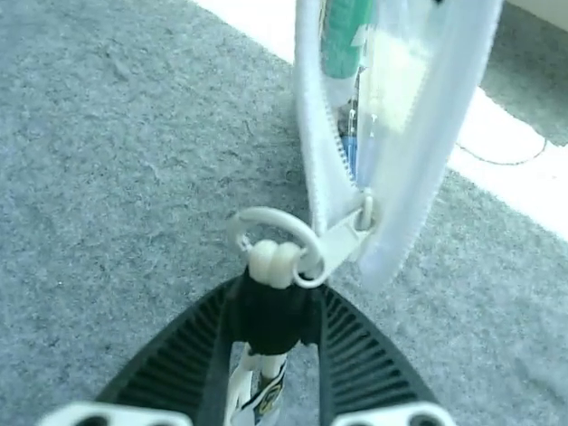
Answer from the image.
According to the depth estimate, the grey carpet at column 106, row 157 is 28.6 centimeters from the camera.
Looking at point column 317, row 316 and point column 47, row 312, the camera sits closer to point column 317, row 316.
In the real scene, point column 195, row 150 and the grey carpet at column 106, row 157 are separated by 6.0 centimeters, point to point.
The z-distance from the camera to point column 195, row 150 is 29.4 centimeters.
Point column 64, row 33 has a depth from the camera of 33.5 centimeters.
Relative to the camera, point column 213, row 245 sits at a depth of 26.2 centimeters.
